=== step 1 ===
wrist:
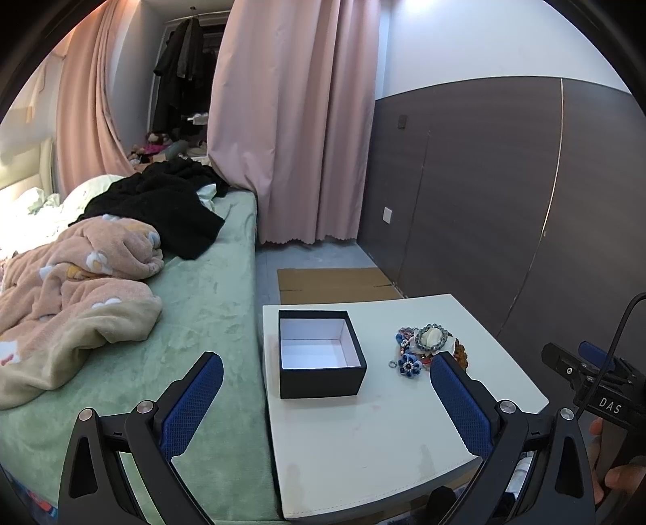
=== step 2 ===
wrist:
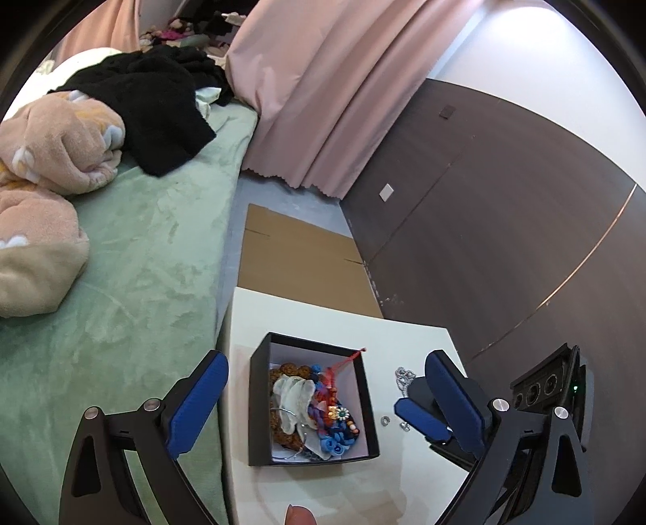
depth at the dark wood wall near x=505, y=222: 681mm
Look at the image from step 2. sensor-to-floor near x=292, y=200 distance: 1457mm
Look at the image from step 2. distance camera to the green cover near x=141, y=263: 234mm
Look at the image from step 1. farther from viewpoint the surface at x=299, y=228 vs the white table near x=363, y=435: the surface at x=299, y=228
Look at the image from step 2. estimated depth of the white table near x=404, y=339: 394mm
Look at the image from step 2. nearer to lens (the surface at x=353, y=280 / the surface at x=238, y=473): the surface at x=238, y=473
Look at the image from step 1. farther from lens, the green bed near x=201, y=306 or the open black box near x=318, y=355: the green bed
